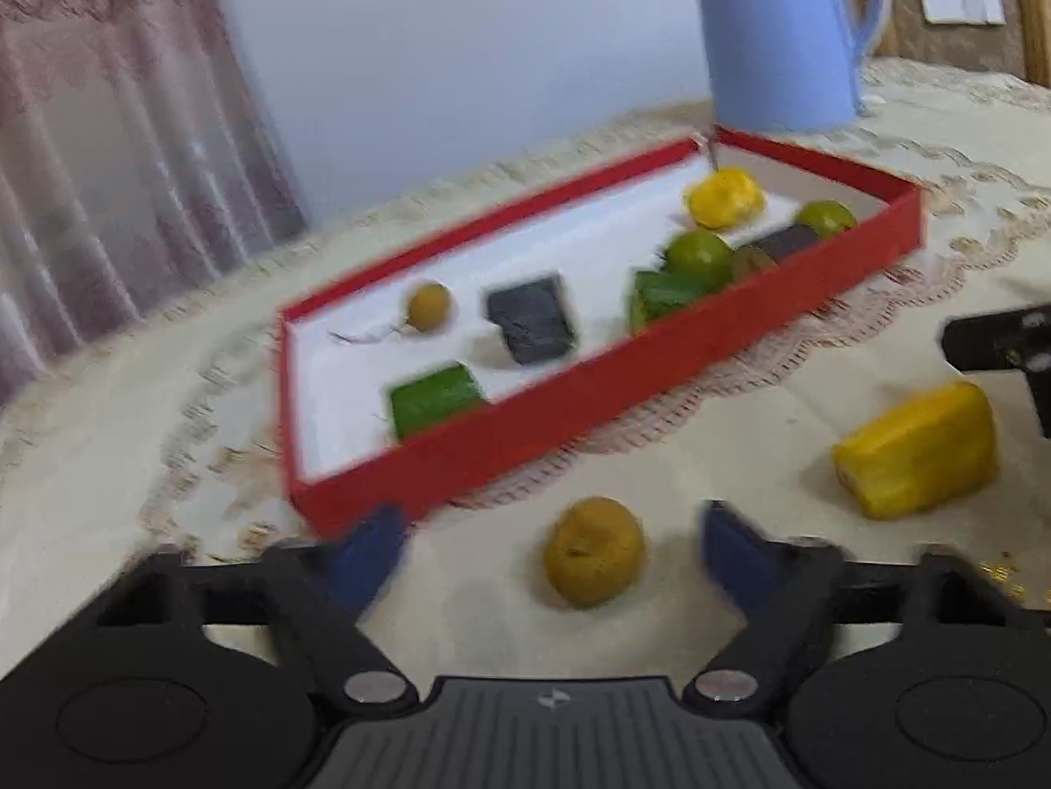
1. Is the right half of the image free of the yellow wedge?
No
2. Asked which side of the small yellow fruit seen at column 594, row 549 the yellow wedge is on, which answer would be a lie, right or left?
Left
